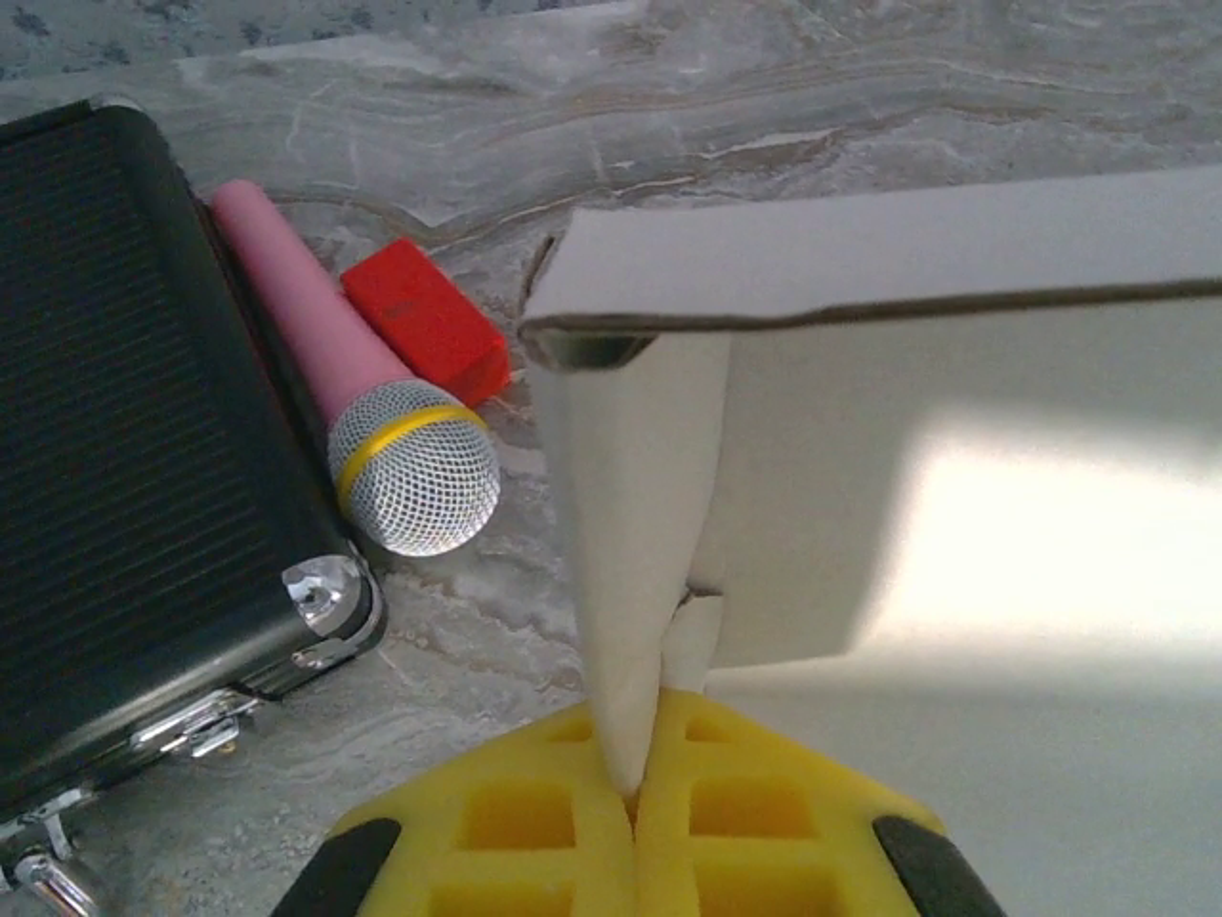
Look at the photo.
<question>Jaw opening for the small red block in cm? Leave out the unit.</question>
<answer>3.1</answer>
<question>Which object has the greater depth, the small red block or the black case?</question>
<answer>small red block</answer>
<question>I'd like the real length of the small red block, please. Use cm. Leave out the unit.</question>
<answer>6.7</answer>
